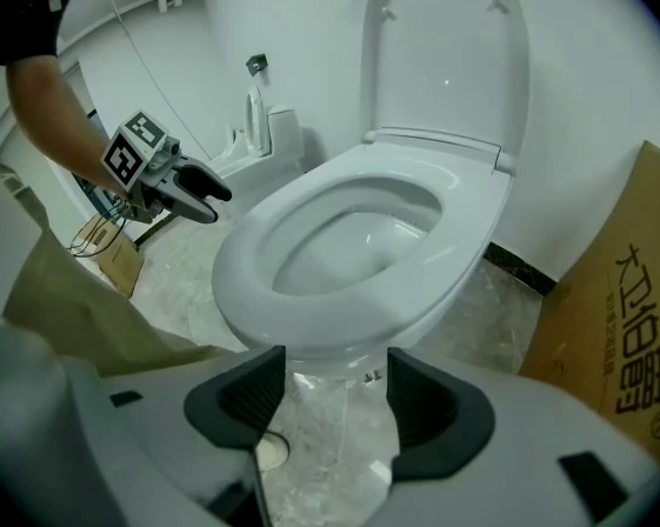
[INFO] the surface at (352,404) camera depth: 45 cm
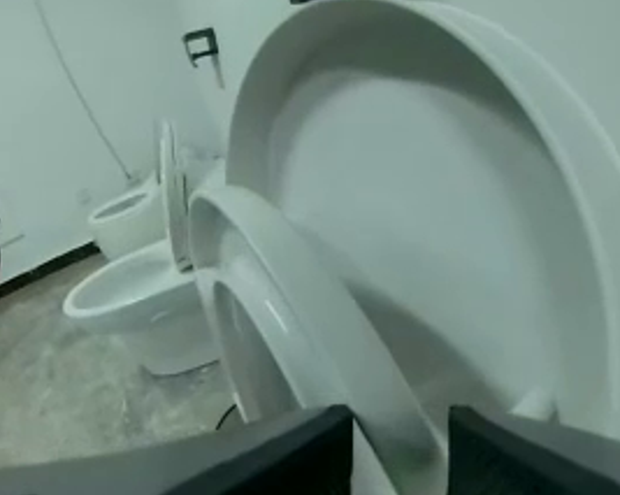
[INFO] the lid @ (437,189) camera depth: 16 cm
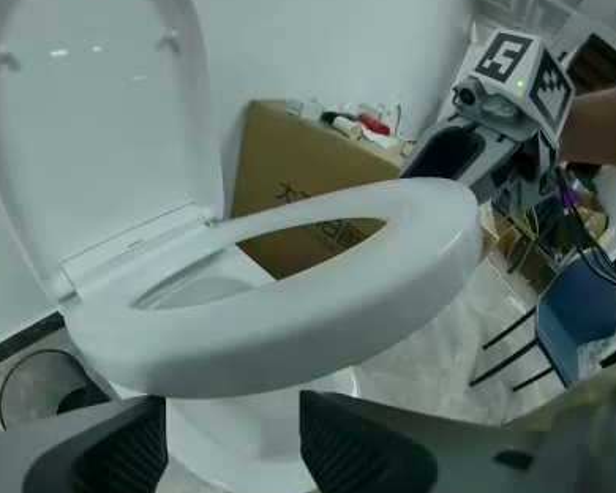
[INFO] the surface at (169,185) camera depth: 43 cm
